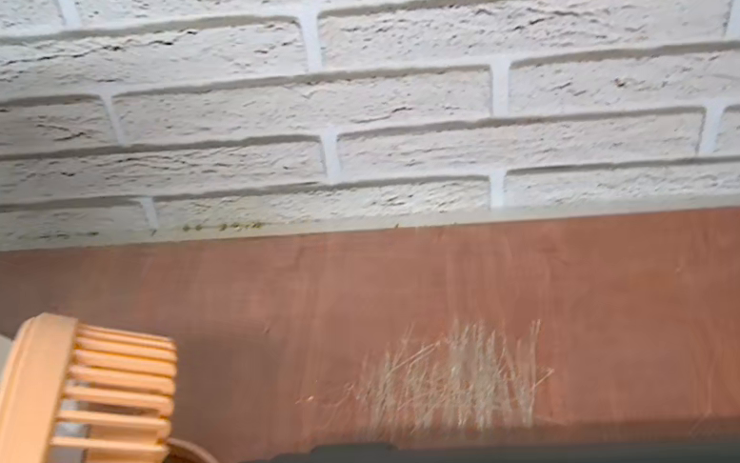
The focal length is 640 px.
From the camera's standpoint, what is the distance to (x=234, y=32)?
492mm

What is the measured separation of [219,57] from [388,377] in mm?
261

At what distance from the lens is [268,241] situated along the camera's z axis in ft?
1.755

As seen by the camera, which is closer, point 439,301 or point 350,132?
point 439,301

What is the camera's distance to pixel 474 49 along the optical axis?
0.490 m

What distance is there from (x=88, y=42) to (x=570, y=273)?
1.288 feet

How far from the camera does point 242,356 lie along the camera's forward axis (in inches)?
17.39

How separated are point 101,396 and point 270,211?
31.9 cm

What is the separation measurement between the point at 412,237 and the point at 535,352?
0.487 ft

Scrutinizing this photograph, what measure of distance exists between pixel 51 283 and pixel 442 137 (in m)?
0.333

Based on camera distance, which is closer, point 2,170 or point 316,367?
point 316,367

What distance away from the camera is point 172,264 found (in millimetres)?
525

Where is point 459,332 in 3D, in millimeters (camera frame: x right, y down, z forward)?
(62, 65, 432)

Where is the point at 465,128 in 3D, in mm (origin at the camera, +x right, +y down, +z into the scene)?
(79, -77, 523)

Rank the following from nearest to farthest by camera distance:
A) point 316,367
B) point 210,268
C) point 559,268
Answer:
point 316,367
point 559,268
point 210,268

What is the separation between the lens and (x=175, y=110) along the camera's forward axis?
0.529 meters

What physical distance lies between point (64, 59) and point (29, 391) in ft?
1.069

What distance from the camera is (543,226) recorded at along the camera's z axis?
0.508 meters

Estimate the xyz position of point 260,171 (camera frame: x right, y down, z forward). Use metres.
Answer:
(-0.090, -0.046, 0.551)

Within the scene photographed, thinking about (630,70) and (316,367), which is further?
(630,70)

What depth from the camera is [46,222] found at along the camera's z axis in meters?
0.591

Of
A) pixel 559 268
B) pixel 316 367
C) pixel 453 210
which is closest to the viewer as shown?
pixel 316 367

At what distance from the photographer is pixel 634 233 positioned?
0.485 metres
